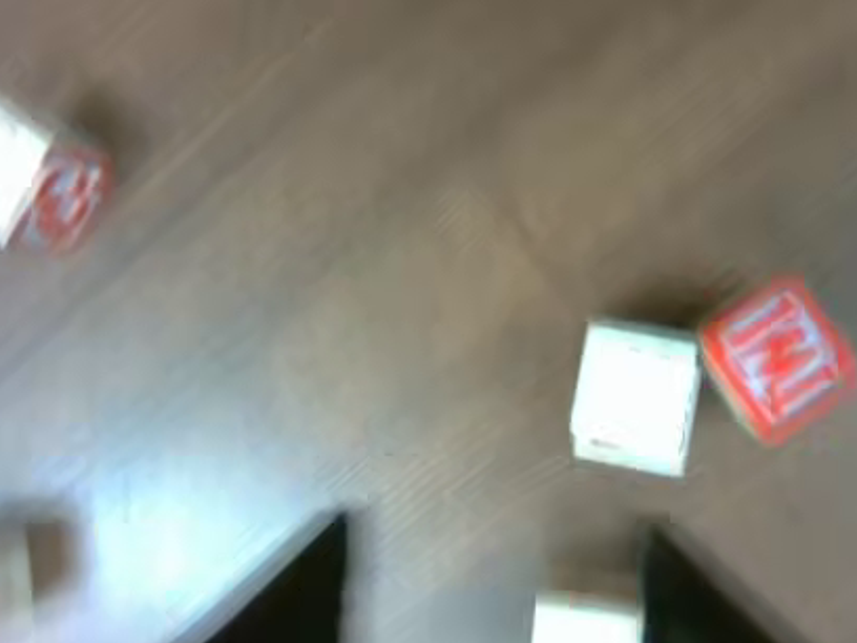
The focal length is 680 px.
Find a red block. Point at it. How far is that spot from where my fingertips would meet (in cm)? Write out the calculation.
Where the fingertips would meet: pixel (494, 545), depth: about 9.5 cm
Red block: pixel (780, 358), depth: about 17.8 cm
Forward = object depth - fingertip depth = 17.8 - 9.5 = 8.3 cm
Right of the fingertips: about 7.5 cm
Down from the fingertips: about -1.8 cm
Total distance = sqrt(forward^2 + right^2 + down^2) = sqrt(8.3^2 + 7.5^2 + (-1.8)^2) = 11.3 cm
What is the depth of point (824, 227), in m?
0.206
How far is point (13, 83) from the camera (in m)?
0.242
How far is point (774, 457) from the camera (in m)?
0.208
